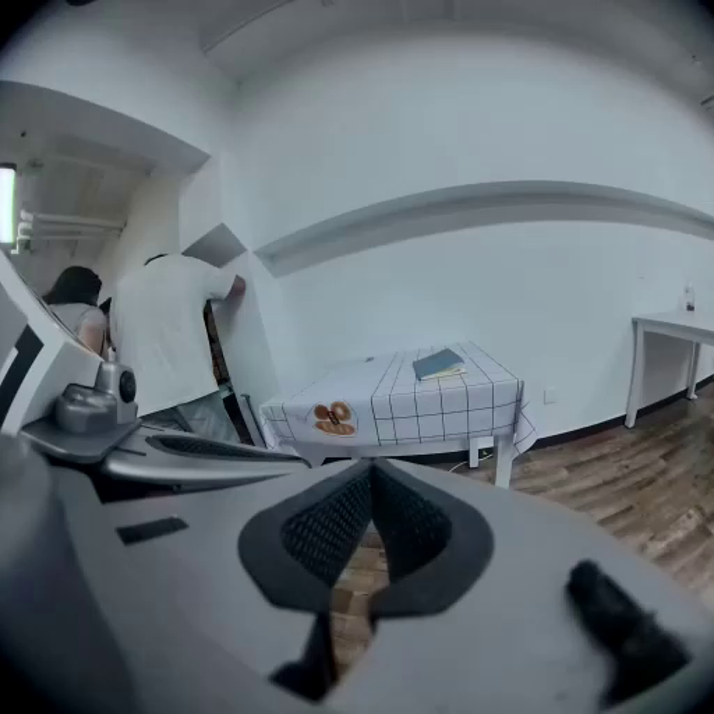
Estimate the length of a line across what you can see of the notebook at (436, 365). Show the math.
Physical size ≈ 15.3 cm
Edge pixels: (414, 371), (460, 359)
Apparent size = √((460 - 414)² + (371 - 359)²) = 48 px
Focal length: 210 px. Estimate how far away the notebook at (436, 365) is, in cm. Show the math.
Depth = focal length · physical size / apparent size = 210 · 15.3 / 48 = 66.9 cm
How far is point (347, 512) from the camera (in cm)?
7.8
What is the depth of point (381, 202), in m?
0.833
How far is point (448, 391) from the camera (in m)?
0.505
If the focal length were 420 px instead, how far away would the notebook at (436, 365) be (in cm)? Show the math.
Depth = focal length · physical size / apparent size = 420 · 15.3 / 48 = 133.9 cm
